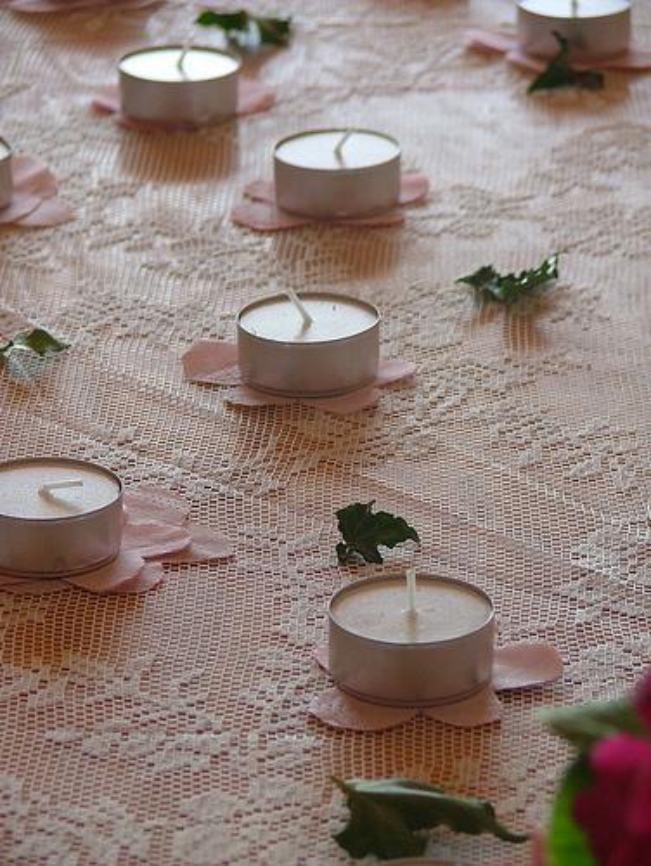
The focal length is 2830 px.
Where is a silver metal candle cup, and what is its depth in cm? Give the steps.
Pixel: (411, 660)
Opposite edges: (329, 657), (492, 662)
Apparent size = √((492 − 329)² + (662 − 657)²) = 163 px
True size ≈ 3.8 cm
Distance = focal length × true size ÷ apparent size = 2830 × 3.8 ÷ 163 = 66.0 cm
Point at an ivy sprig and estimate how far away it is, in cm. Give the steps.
Pixel: (409, 818)
Opposite edges: (350, 816), (527, 837)
Apparent size = √((527 − 350)² + (837 − 816)²) = 178 px
True size ≈ 3.8 cm
Distance = focal length × true size ÷ apparent size = 2830 × 3.8 ÷ 178 = 60.4 cm
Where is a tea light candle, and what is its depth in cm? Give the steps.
Pixel: (411, 639)
Opposite edges: (329, 639), (494, 639)
Apparent size = 494 − 329 = 165 px
True size ≈ 3.8 cm
Distance = focal length × true size ÷ apparent size = 2830 × 3.8 ÷ 165 = 65.2 cm
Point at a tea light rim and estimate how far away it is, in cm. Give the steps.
Pixel: (411, 643)
Opposite edges: (328, 610), (494, 612)
Apparent size = √((494 − 328)² + (612 − 610)²) = 166 px
True size ≈ 3.8 cm
Distance = focal length × true size ÷ apparent size = 2830 × 3.8 ÷ 166 = 64.8 cm
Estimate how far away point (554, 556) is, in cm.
73.4
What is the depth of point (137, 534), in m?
0.736
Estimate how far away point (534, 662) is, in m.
0.679
